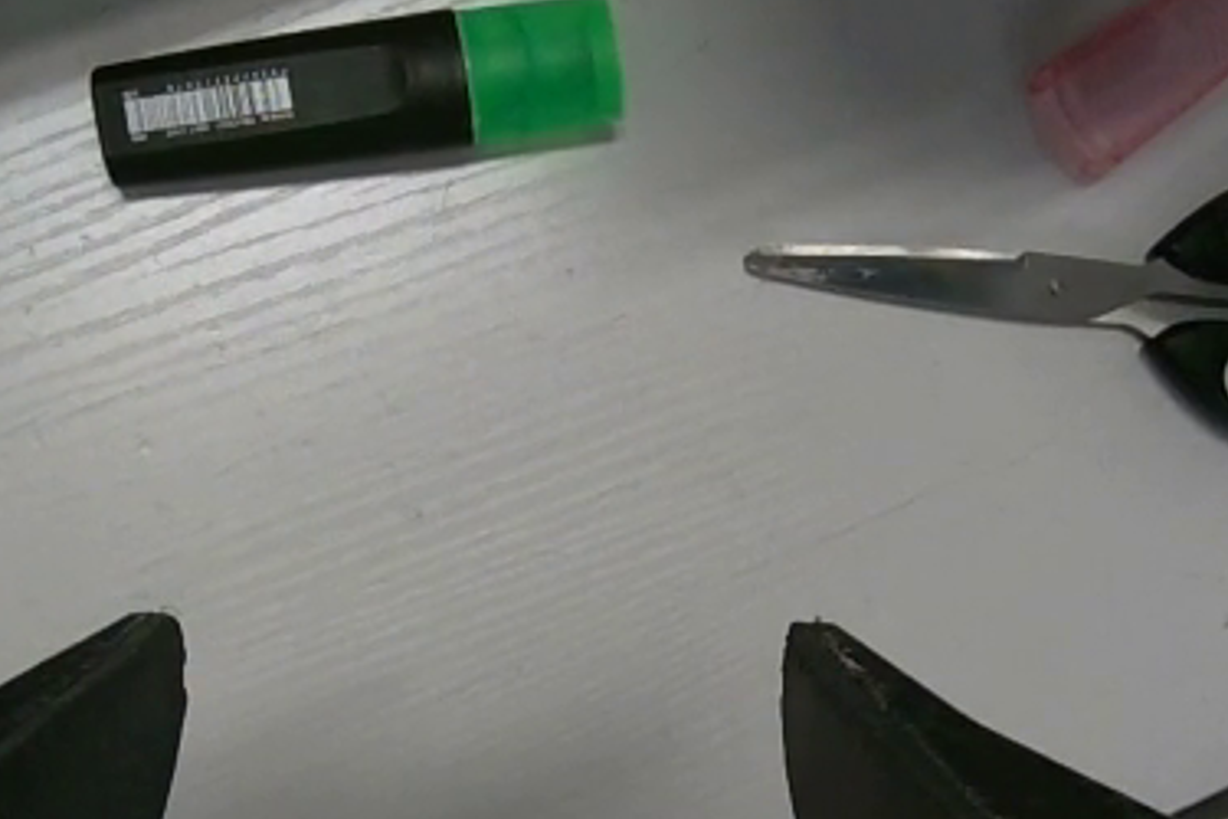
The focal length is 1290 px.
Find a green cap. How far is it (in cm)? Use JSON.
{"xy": [541, 63], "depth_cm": 25.6}
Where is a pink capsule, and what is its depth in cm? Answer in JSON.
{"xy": [1170, 50], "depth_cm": 28.0}
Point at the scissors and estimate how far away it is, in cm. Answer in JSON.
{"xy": [1196, 270], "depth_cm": 29.0}
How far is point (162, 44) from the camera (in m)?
0.260
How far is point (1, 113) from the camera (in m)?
0.256
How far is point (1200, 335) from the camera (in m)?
0.291
